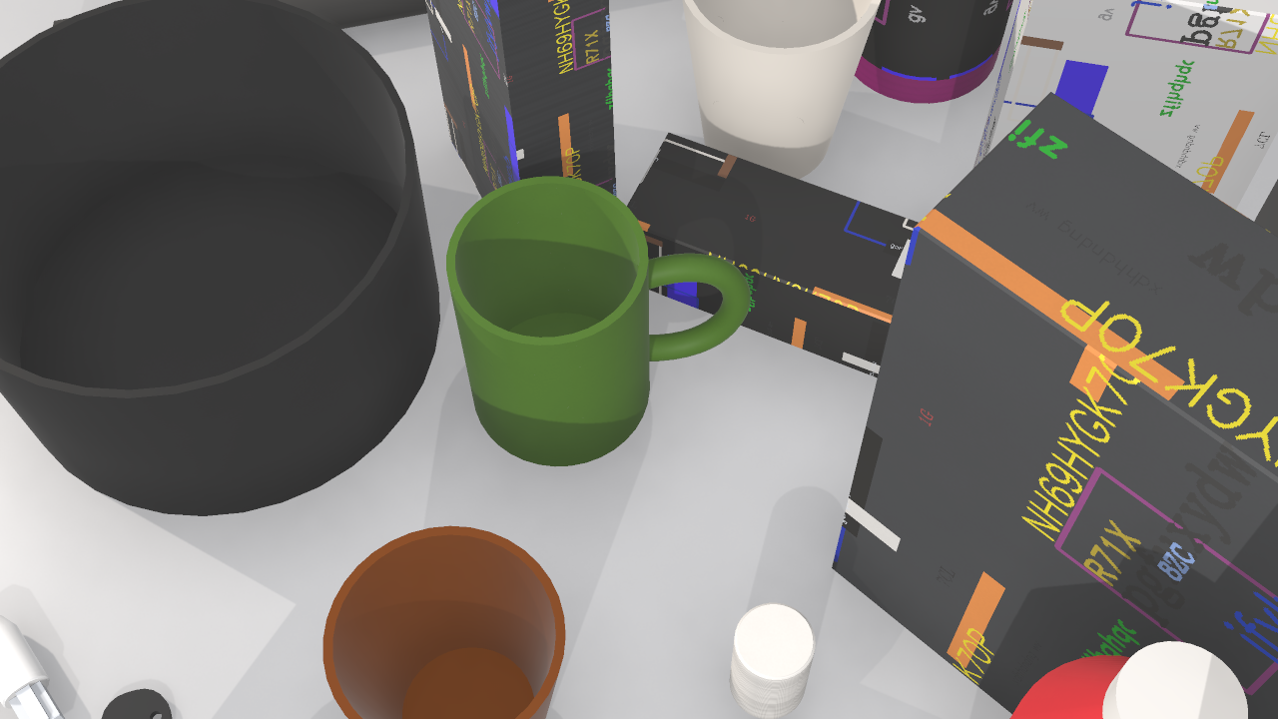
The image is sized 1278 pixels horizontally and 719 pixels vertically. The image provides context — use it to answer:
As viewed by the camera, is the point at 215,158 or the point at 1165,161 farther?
the point at 215,158

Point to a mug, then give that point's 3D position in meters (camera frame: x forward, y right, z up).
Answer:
(563, 286), at (0.609, -0.028, 0.028)

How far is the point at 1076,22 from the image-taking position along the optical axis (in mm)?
504

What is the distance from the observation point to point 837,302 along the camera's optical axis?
0.582 metres

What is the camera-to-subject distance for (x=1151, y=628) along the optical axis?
43.9 cm

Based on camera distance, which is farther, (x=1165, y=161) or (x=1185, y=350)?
(x=1165, y=161)

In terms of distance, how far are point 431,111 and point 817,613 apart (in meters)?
0.271

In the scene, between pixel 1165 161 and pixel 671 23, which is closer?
pixel 1165 161

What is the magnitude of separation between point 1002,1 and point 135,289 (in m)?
0.361

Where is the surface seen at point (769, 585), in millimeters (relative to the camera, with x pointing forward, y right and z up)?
(572, 46, -80)

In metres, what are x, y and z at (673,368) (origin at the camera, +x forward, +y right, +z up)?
(0.617, 0.013, -0.004)

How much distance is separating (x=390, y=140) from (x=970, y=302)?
10.89 inches

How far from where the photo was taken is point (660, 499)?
0.590 metres

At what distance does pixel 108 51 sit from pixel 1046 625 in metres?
0.392

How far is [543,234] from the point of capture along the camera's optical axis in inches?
22.76

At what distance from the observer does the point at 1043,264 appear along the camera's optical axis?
0.383 meters

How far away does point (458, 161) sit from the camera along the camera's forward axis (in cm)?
66.7

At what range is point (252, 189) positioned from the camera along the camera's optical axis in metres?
0.656
